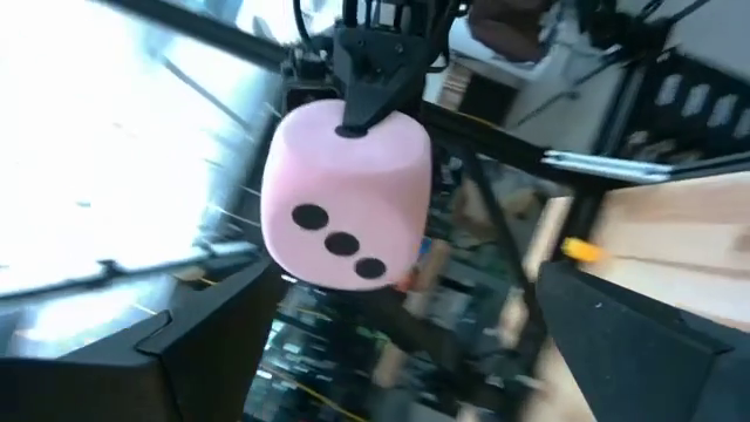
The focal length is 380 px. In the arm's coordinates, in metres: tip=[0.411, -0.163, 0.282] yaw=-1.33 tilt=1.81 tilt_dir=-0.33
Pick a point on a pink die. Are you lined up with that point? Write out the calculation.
Pink die: pixel (343, 192)
Where the gripper would land, going straight down: right of the image
Gap right in the image ≈ 0.030 m, after correcting for the viewing angle (in raw pixels, the point is left of the landing spot)
Gap up in the image ≈ 0.051 m
Image right, in the arm's axes = (cos(yaw), sin(yaw)) = (cos(-1.33), sin(-1.33)) = (0.238, -0.971)
Image up, in the arm's axes = (-sin(yaw), cos(yaw)) = (0.971, 0.238)
Move = gap right × image right + gap up × image up = 0.030 × (0.238, -0.971) + 0.051 × (0.971, 0.238) = (0.057, -0.017) m
Target = tip + move = (0.411, -0.163) + (0.057, -0.017) = (0.468, -0.180) m
Distance to move = √(0.057² + (-0.017)²) = 0.059 m
Lined up (within 0.02 m)? 0.059 ≥ 0.02, so no
